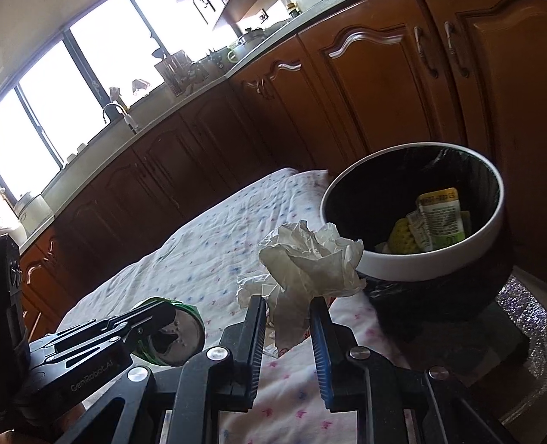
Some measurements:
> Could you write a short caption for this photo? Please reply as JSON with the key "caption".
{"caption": "A black gripper at a crumpled white item over a kitchen counter, beside a round white-rimmed container"}
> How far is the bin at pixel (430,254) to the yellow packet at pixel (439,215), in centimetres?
~12.5 cm
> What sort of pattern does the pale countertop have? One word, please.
Speckled
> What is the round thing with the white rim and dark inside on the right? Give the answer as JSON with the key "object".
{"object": "an open bin or bucket-like container"}
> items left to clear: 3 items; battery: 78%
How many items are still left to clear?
3 items
